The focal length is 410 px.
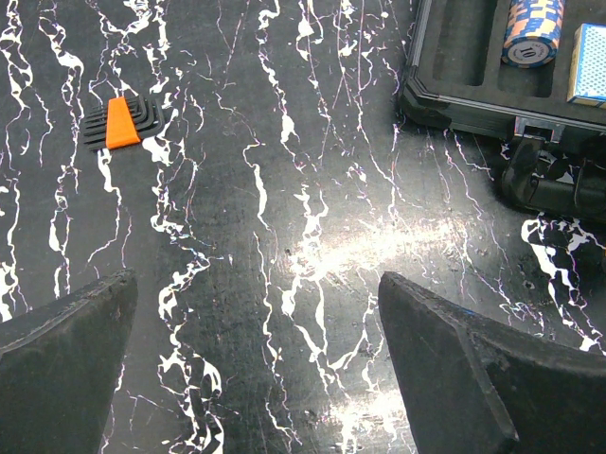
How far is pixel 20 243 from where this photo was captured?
1.175 ft

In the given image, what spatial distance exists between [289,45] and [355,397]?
0.332m

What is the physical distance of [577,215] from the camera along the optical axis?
1.181ft

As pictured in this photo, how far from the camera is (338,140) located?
0.387 meters

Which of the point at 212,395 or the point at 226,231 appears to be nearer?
the point at 212,395

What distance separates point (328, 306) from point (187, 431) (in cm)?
15.5

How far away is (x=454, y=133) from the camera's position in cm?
39.0

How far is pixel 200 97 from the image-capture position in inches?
15.54

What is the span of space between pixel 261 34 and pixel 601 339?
40.5cm

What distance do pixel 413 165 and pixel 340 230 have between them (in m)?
0.090

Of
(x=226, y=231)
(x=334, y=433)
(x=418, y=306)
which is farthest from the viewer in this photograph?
(x=226, y=231)

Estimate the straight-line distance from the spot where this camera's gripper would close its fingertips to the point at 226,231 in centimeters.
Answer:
22.3

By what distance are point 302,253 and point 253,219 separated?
0.053 metres

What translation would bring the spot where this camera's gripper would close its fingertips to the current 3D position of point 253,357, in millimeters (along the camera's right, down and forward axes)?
(-25, 91, 192)

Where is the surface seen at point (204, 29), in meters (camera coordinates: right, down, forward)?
(-0.102, -0.203, 0.413)

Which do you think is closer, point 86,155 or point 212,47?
point 86,155

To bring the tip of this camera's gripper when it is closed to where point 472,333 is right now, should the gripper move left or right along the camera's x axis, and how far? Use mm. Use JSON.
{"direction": "right", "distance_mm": 54}

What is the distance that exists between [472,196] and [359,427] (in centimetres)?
21.9

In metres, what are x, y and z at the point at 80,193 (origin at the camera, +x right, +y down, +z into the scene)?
(-0.212, -0.032, 0.370)

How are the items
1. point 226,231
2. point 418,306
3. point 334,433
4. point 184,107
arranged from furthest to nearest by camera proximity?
1. point 184,107
2. point 226,231
3. point 334,433
4. point 418,306

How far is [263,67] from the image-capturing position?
0.403m

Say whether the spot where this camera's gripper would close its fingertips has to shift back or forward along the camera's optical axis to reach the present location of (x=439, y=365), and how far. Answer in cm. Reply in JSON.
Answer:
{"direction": "back", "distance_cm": 4.5}

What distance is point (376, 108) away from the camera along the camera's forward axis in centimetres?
39.5

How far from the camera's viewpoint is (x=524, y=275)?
36.1cm

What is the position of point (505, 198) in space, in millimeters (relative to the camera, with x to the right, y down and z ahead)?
(176, -25, 376)

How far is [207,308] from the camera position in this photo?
13.74 inches

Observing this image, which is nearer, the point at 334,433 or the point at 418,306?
the point at 418,306
